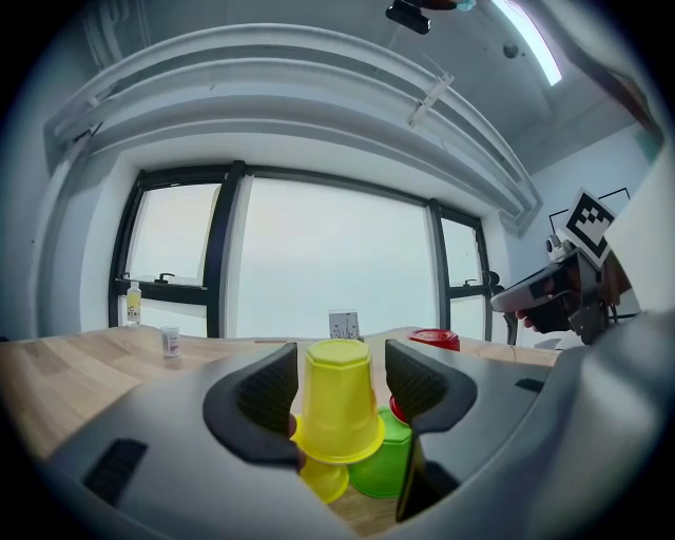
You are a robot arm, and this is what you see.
The yellow cup @ [341, 400] sits 9 centimeters from the camera.
The depth at the spot at [299, 271] is 98 centimeters.
The straight-line distance between the spot at [421, 189] and the yellow cup @ [341, 400] is 154 centimeters.
Along the camera's viewing axis, the spot at [250, 151] is 80 centimeters out.
Measured in 3D, the distance from the spot at [250, 151] to the spot at [299, 271] is 84 centimeters.
